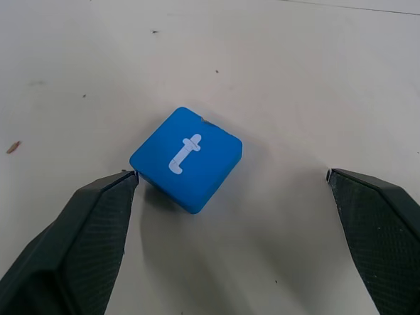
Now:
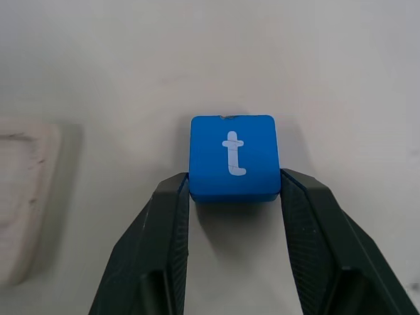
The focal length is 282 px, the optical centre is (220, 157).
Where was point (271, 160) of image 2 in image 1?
moved
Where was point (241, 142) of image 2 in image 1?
moved
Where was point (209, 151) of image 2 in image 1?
moved
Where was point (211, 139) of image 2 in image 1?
moved
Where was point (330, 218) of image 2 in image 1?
on the gripper
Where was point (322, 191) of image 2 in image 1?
on the gripper
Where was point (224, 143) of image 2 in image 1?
moved
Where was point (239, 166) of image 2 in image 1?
moved
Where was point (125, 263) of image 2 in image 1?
on the gripper
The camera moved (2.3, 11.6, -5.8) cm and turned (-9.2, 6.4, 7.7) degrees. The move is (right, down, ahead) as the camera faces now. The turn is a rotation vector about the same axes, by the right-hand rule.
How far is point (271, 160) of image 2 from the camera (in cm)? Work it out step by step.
Match in image 1: it moved, so can't triangulate
Depth ≈ 10.0 cm
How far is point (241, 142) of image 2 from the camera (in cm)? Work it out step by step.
Match in image 1: it moved, so can't triangulate
Depth ≈ 10.4 cm
